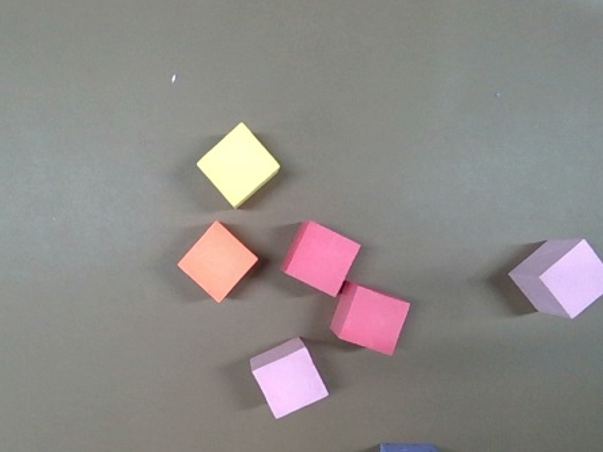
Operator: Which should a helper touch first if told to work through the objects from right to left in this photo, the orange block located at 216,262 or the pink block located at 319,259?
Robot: the pink block
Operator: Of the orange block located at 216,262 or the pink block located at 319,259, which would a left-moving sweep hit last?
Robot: the orange block
